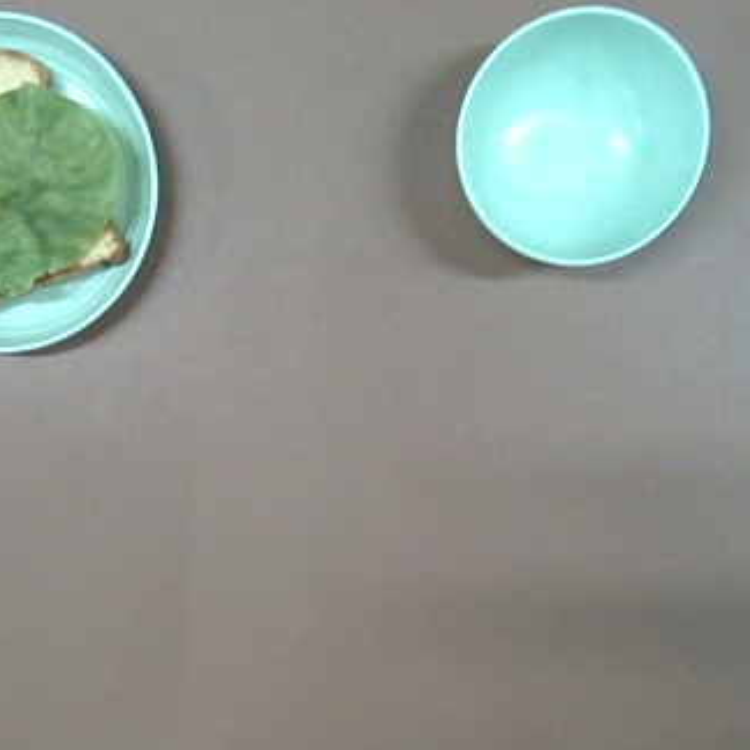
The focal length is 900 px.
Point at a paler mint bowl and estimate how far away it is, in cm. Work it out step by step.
Position in the image: (584, 116)
Endpoints: (583, 8), (583, 265)
Apparent span = 265 − 8 = 257 px
Real span ≈ 13.6 cm
Distance = focal length × real span / apparent span = 900 × 13.6 / 257 = 47.6 cm
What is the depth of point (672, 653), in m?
0.583
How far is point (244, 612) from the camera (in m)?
0.600
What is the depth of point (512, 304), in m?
0.556
